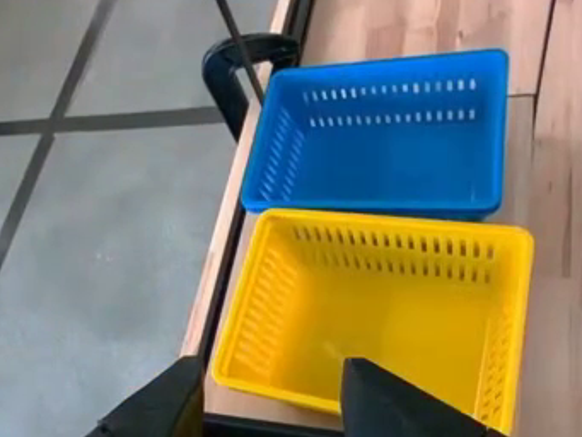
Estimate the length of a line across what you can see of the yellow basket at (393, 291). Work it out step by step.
Actual size ≈ 15.6 cm
Edge pixels: (234, 297), (522, 331)
Size in pixels = √((522 - 234)² + (331 - 297)²) = 290 px
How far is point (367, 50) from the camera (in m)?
0.515
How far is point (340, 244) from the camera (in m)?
0.354
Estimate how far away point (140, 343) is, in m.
1.559
